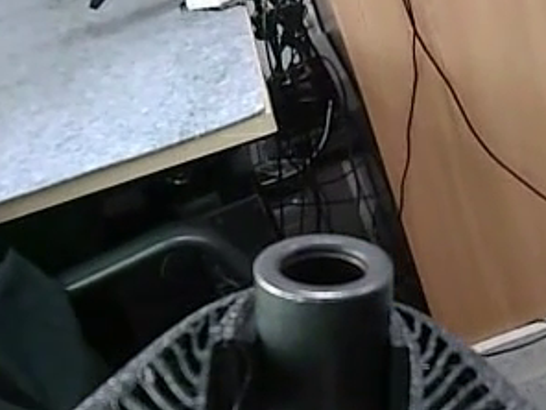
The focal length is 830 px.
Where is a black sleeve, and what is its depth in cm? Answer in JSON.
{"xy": [325, 375], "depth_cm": 12.2}
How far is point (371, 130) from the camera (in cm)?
103.9
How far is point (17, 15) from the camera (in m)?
1.128
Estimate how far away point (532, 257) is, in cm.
118.5
